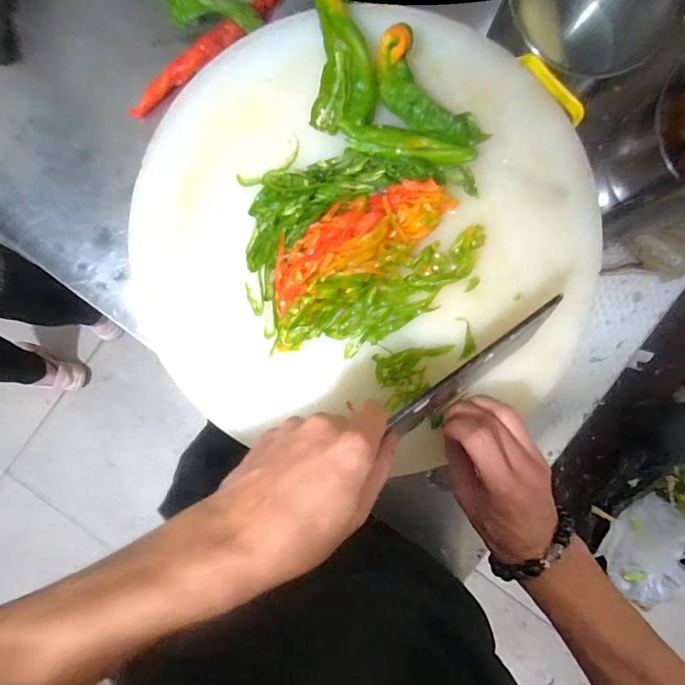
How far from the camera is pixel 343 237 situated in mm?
355

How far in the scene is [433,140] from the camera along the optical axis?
0.37m

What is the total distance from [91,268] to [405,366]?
0.38 m

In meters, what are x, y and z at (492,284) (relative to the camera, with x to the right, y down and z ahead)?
(0.134, -0.052, 0.379)

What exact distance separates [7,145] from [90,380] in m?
0.93

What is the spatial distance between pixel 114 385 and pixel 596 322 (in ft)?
4.12

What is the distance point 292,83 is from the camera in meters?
0.38

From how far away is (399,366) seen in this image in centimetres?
37.2

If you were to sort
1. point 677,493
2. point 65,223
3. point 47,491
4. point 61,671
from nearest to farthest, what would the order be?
point 61,671 → point 65,223 → point 677,493 → point 47,491

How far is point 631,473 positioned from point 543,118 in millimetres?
547

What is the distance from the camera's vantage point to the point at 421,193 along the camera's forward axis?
14.40 inches

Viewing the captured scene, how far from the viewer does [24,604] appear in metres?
0.20

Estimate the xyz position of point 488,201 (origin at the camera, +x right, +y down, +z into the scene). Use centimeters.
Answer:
(12.9, -12.5, 37.7)

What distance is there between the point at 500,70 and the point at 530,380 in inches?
10.87

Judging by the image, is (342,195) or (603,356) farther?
(603,356)

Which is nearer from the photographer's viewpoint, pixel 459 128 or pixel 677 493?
pixel 459 128

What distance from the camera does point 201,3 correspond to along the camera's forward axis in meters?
0.44

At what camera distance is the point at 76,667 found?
18.6 centimetres

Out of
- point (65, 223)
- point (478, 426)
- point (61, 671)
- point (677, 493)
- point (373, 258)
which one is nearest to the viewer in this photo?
point (61, 671)

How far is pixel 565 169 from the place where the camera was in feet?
1.24

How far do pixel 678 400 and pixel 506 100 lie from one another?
57.7cm

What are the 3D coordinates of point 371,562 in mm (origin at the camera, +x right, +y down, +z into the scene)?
(31, 230, 442)

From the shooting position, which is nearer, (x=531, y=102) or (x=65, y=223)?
(x=531, y=102)
